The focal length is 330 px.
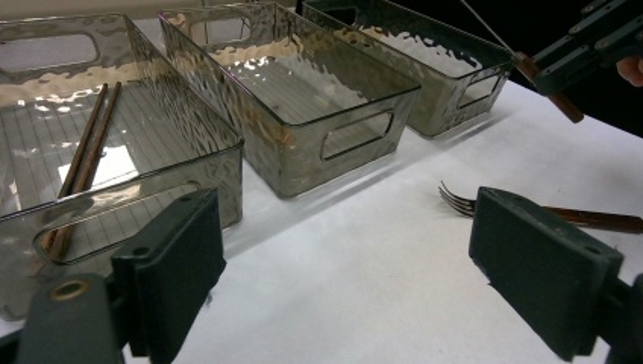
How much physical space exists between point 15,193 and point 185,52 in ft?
0.627

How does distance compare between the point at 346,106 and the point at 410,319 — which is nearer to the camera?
the point at 410,319

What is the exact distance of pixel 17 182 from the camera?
0.841ft

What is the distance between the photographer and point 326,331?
204mm

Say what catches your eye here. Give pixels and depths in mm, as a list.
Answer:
- fork (593, 219): 302 mm

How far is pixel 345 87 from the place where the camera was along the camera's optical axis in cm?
38.7

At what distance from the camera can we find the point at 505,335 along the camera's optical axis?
21.6 cm

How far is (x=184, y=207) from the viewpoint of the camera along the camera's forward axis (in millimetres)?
87

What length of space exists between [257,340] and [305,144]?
13.6 centimetres

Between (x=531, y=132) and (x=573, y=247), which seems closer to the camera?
(x=573, y=247)

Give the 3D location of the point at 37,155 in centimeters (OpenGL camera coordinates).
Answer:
(-24.4, 2.3, -28.0)

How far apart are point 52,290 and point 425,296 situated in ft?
0.715

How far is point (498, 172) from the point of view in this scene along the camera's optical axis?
351 mm

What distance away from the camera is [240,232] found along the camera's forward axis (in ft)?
0.825

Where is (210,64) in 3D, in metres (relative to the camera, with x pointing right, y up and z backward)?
(-0.101, 0.107, -0.298)

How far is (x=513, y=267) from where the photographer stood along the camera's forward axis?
0.078m

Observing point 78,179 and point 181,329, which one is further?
point 78,179

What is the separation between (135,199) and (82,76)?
0.264 m
